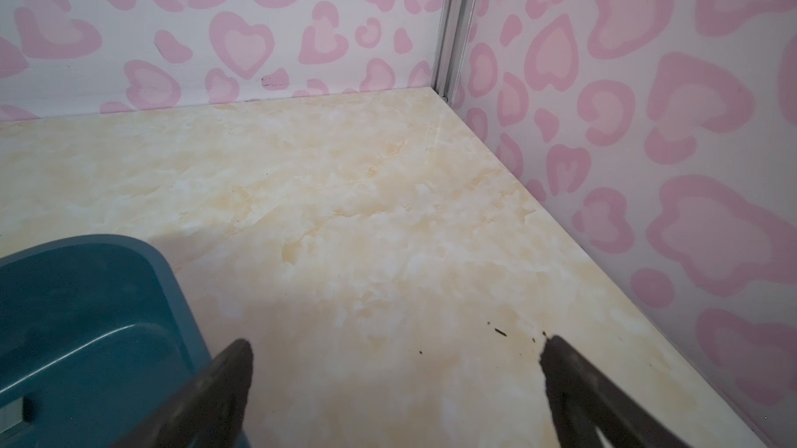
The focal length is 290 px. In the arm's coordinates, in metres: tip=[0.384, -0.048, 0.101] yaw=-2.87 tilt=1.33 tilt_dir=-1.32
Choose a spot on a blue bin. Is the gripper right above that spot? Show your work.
Blue bin: at (91, 343)
Spot straight below the gripper: (381, 430)
Gap right in the picture ≈ -0.168 m
Gap up in the picture ≈ 0.037 m
Picture right, in the arm's axes = (cos(yaw), sin(yaw)) = (cos(-2.87), sin(-2.87)) = (-0.963, -0.268)
Picture up, in the arm's axes = (-sin(yaw), cos(yaw)) = (0.268, -0.963)
Move = gap right * picture right + gap up * picture up = -0.168 * (-0.963, -0.268) + 0.037 * (0.268, -0.963) = (0.172, 0.009) m
Target = tip + move = (0.384, -0.048) + (0.172, 0.009) = (0.556, -0.039) m
Distance to move = sqrt(0.172^2 + 0.009^2) = 0.172 m
Lined up (within 0.02 m)? 0.172 >= 0.02, so no
